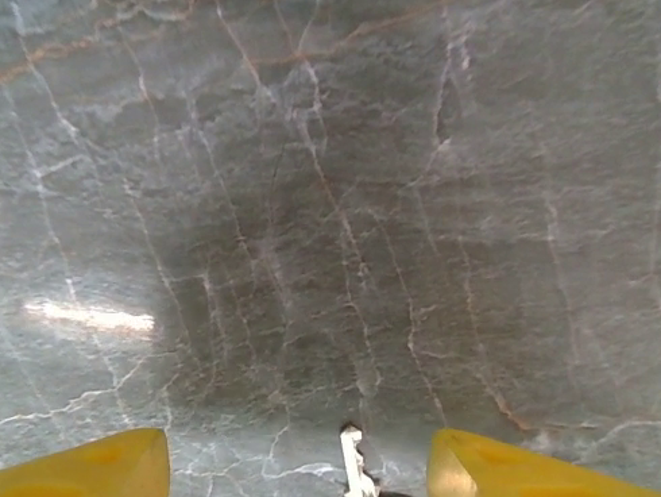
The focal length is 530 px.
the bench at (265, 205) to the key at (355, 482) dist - 5.9 cm
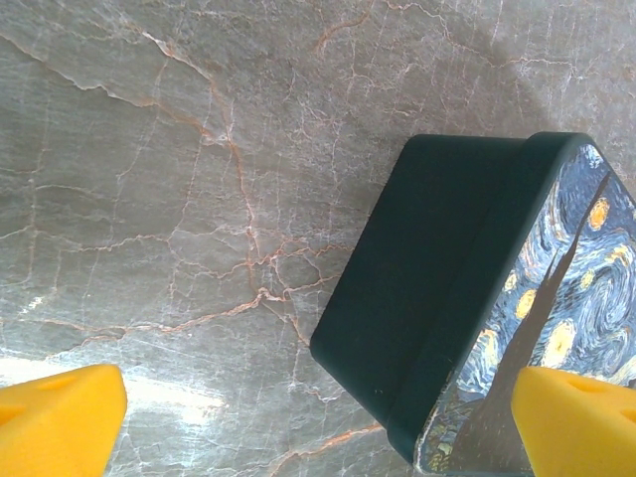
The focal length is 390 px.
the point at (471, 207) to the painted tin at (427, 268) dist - 2.8 cm
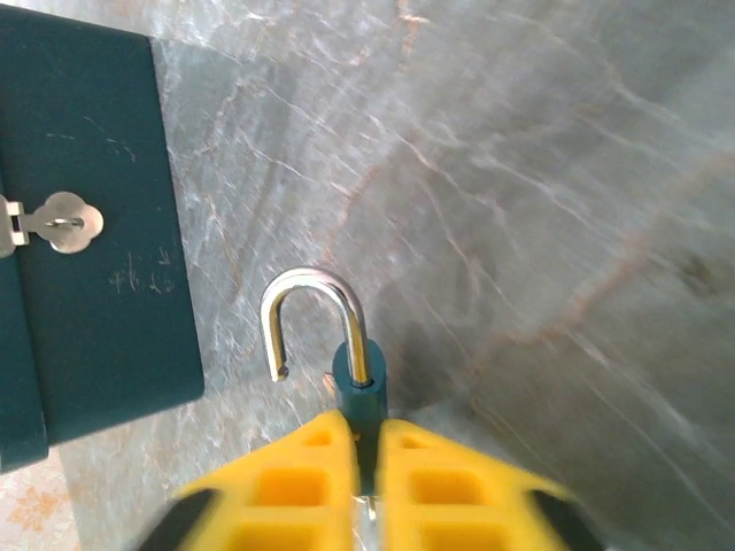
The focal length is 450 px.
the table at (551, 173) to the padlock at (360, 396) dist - 5.6 cm
